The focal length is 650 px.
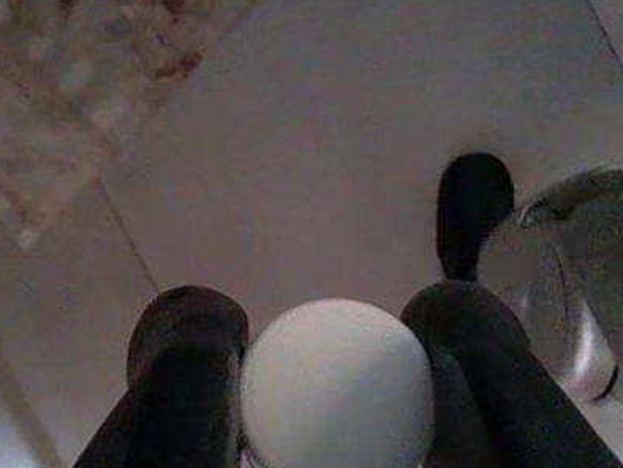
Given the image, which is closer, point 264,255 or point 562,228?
point 562,228

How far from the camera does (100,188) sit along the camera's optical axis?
671mm

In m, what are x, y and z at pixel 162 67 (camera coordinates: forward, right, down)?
(0.651, -0.148, -0.163)

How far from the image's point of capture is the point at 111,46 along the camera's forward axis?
0.65 metres

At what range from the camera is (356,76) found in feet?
2.08

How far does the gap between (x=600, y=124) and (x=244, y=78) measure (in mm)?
337

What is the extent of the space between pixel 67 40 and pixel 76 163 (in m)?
0.12

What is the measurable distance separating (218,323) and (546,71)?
0.60 metres

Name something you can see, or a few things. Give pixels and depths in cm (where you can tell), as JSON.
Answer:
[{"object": "white-lidded glass jar", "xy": [336, 448]}, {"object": "floor", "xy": [410, 92], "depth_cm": 62.9}]

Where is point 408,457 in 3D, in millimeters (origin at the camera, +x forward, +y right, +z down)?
(78, 12, 27)

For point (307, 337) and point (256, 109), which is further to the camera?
point (256, 109)

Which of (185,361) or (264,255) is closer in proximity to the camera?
(185,361)

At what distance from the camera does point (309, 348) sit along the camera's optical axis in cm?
8.2

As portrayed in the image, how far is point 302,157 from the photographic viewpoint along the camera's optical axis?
2.116 feet

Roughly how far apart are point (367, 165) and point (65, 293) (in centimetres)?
34.5

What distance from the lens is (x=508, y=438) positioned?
0.07m

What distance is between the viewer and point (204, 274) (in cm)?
66.8

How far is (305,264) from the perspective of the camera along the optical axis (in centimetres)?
65.5
